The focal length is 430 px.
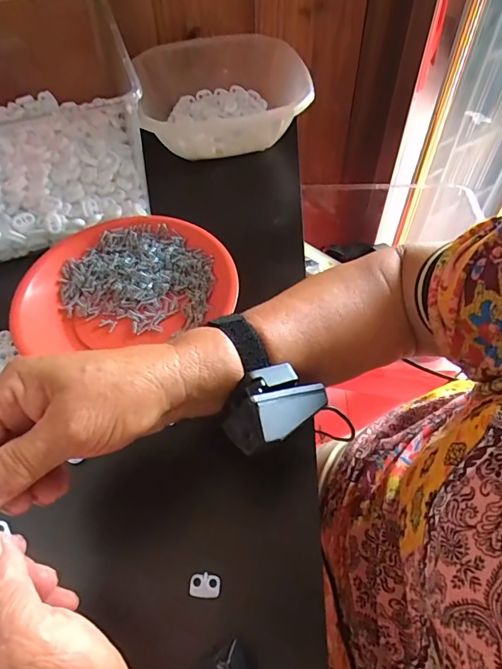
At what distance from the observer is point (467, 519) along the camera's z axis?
0.212m

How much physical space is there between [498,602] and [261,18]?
0.693 meters

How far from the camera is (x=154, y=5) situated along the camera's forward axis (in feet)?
1.801

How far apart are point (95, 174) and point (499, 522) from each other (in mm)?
477

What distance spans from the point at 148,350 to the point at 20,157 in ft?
1.168

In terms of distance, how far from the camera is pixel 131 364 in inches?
9.22

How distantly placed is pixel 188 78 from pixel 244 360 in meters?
0.476

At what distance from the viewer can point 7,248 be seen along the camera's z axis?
42.8 centimetres

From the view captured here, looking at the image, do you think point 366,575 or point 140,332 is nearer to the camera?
point 366,575

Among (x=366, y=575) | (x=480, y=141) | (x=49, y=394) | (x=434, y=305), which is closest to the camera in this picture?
(x=49, y=394)

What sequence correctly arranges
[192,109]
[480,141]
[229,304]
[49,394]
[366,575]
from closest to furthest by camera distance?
[49,394] → [366,575] → [229,304] → [192,109] → [480,141]

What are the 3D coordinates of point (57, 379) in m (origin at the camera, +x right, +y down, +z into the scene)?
(-0.098, 0.023, 0.218)

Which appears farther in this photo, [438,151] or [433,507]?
[438,151]

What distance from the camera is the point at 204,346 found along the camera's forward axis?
25.5 cm

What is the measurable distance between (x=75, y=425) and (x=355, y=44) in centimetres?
71.1

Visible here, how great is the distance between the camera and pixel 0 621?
0.167 metres

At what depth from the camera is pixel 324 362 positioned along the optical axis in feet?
0.978

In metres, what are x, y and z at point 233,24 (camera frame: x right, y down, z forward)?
(-0.024, -0.423, 0.590)

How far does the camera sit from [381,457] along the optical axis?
0.382m

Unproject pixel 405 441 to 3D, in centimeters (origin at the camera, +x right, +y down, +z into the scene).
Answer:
(13.4, 9.3, 37.4)

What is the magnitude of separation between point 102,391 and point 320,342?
0.144m

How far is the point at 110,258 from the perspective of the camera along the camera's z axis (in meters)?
0.426

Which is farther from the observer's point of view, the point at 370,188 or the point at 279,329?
the point at 370,188
